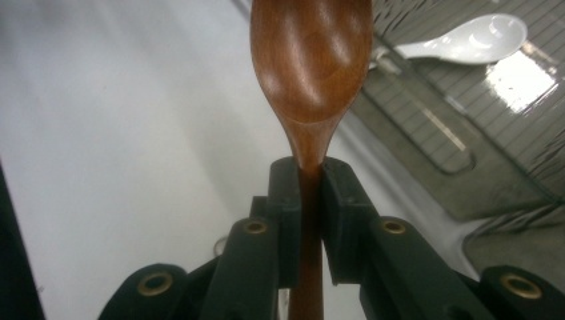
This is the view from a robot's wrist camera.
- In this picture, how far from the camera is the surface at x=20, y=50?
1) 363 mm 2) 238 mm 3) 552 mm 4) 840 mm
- 2)
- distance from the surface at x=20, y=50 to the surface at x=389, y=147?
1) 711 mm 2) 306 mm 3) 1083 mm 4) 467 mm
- 2)
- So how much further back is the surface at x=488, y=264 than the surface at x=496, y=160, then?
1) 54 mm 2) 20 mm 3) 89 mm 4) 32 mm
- 4)
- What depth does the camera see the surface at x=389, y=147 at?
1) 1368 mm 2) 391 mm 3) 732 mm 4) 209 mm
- 4)
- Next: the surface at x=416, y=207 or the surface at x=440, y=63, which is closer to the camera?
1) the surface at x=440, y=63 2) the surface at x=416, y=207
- 2)
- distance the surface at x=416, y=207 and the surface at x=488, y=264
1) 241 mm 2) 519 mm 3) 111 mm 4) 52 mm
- 4)
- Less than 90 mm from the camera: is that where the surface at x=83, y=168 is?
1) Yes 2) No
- 2)
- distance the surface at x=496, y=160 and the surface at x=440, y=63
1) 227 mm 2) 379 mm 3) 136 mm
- 3)
